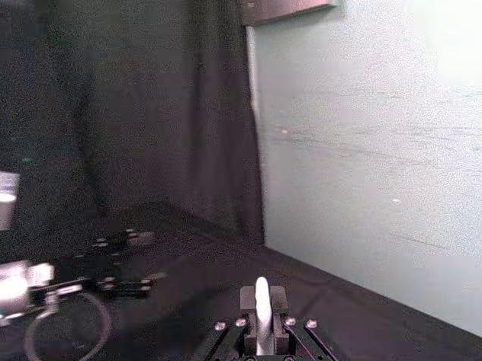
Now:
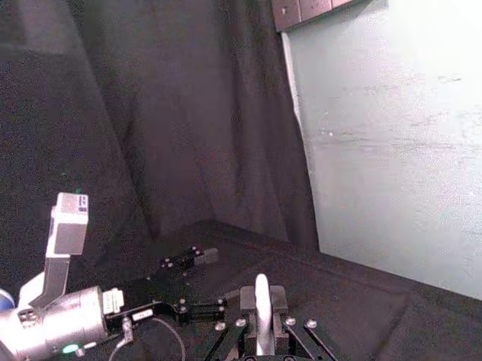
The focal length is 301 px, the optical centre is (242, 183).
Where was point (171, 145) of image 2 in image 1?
[125, 125]
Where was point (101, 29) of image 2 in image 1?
out of view
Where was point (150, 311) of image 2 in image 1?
[77, 287]
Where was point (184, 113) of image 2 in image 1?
[141, 94]
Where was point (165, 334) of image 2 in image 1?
[94, 309]
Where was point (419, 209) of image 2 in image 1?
[354, 211]
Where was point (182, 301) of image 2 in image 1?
[109, 279]
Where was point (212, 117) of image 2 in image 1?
[170, 102]
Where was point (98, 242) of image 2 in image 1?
[39, 215]
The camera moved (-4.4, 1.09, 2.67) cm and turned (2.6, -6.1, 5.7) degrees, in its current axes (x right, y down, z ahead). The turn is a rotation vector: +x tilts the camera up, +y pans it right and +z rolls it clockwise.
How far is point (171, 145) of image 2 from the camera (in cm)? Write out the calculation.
In image 1: (125, 125)
Lens distortion: small
Without the rotation = (125, 125) rotated by (-2.6, 6.1, -5.7) degrees = (157, 151)
Parallax in x = 157 - 171 = -14 px
Pixels from centre = 157 - 242 = -85 px
Depth = (focal length × move right - pixels from centre × move ahead) / parallax = (301 × (-4.4) - (-85) × 2.67) / (-14) = (-1324.4 - (-226.95)) / (-14) = -1097.45 / (-14) = 78.4 cm
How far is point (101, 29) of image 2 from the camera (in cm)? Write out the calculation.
In image 1: out of view, so can't triangulate
Depth ≈ 64.9 cm
